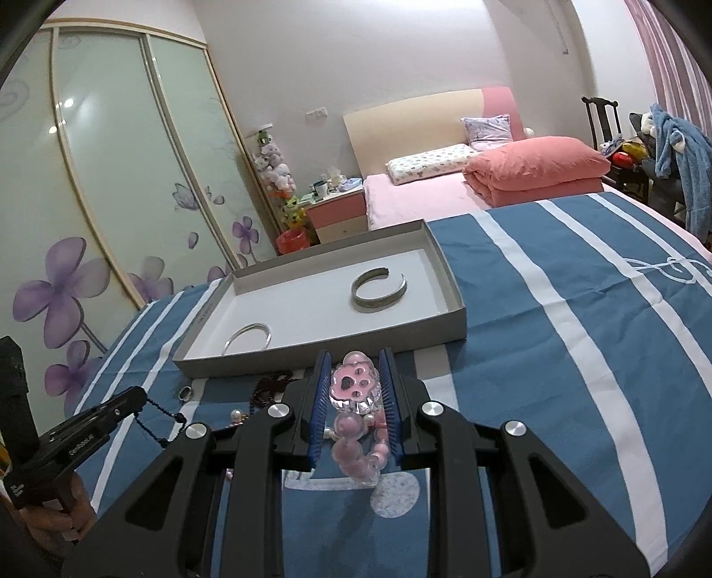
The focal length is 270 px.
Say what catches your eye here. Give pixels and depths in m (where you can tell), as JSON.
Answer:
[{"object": "tray", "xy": [320, 343], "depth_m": 0.226}, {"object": "pink bead bracelet", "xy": [353, 385]}]

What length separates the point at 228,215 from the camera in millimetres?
1691

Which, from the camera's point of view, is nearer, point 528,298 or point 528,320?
point 528,320

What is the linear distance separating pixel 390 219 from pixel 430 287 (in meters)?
1.065

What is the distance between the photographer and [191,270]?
1290 millimetres

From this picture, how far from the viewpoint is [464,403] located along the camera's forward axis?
0.175m

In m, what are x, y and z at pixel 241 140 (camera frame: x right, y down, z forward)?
(-0.974, -1.264, 1.951)

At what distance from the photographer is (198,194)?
1.403 m

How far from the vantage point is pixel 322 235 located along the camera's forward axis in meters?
2.120

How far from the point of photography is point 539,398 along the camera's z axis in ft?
0.498

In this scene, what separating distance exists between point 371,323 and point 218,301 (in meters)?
0.254

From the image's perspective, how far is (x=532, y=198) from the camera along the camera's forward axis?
979mm

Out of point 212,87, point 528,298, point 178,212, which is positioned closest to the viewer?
point 528,298

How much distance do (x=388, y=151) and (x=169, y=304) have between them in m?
1.959

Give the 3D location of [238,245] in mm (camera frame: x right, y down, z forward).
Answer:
(-809, -298, 1752)

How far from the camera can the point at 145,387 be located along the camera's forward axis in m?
0.297

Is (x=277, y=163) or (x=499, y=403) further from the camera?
(x=277, y=163)

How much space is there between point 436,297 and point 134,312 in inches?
44.15
